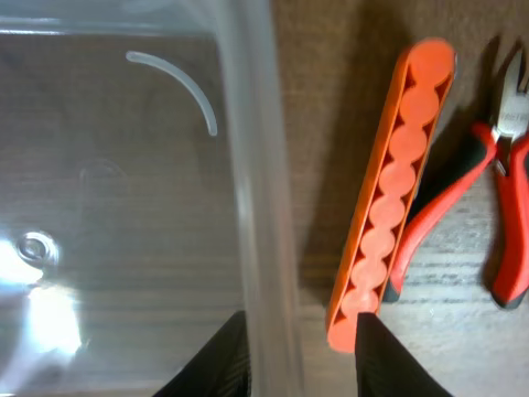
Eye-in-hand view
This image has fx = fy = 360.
**Relative to the handle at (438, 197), is a leftward gripper move in the camera view a move toward or away from it?
[A] toward
[B] away from**
[B] away from

**If the handle were dragged vertically to the bottom of the photo, would the bottom-right quarter contain it?
[A] yes
[B] no**
[A] yes

